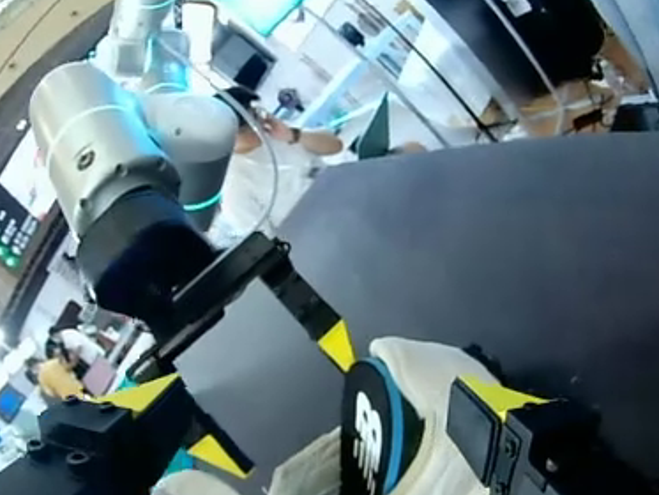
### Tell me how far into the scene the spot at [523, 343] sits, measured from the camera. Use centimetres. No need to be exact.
24 centimetres.

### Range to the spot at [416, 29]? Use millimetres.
2228 millimetres.

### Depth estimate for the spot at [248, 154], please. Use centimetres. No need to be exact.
139 centimetres.

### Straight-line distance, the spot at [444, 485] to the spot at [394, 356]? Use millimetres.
72 millimetres.

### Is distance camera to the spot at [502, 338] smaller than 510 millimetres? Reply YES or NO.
YES.

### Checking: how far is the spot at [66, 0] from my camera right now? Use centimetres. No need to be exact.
349 centimetres.

